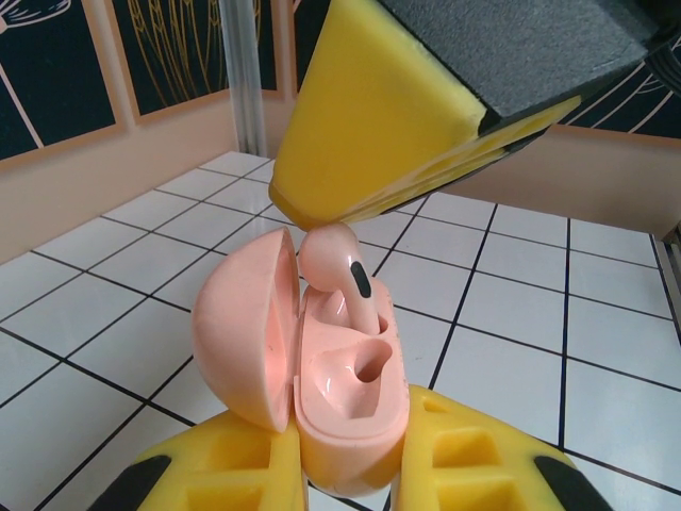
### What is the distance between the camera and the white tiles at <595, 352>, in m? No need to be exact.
around 0.38 m

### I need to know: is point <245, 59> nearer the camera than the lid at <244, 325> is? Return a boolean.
false

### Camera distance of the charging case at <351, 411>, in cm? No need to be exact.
around 7 cm

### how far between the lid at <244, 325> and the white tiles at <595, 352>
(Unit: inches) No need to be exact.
around 16 in

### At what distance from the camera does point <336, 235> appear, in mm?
around 86 mm

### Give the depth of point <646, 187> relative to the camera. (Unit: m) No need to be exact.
around 0.59 m

